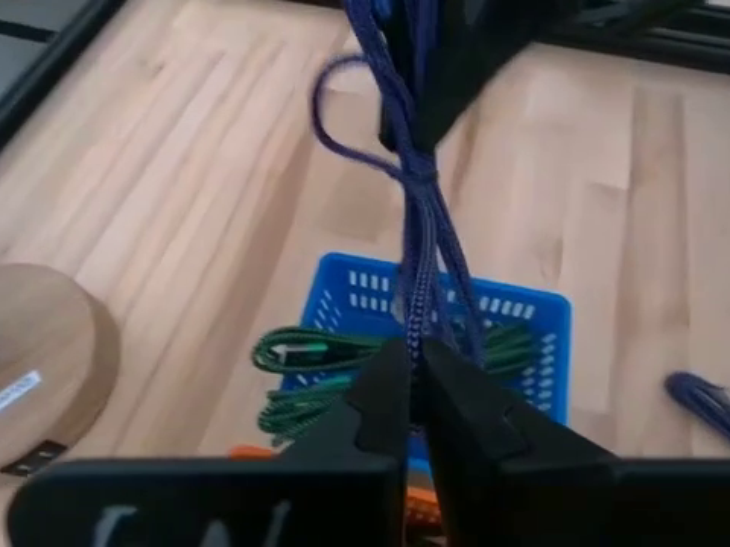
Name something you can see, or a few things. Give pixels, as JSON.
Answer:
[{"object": "blue cable", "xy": [412, 328]}]

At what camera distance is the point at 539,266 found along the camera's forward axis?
0.367 m

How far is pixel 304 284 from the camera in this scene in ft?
1.197

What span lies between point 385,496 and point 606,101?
502 millimetres

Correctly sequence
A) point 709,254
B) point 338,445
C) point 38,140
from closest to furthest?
1. point 338,445
2. point 709,254
3. point 38,140

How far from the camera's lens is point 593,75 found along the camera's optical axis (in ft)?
1.535

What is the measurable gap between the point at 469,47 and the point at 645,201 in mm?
312

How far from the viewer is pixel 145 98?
465mm

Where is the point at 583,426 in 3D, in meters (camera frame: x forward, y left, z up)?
(0.310, -0.139, -0.098)

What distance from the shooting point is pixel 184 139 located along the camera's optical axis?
0.438 meters

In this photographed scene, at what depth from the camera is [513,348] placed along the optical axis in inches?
11.93

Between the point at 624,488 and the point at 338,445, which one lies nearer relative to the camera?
the point at 624,488

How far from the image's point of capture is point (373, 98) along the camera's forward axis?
459mm

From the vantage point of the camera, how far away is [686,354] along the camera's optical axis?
13.05 inches

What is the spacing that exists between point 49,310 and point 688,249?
0.459m

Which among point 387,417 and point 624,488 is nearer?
point 624,488

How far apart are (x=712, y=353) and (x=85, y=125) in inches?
21.26

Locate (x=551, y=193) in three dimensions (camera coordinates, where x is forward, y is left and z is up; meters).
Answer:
(0.400, -0.152, 0.065)
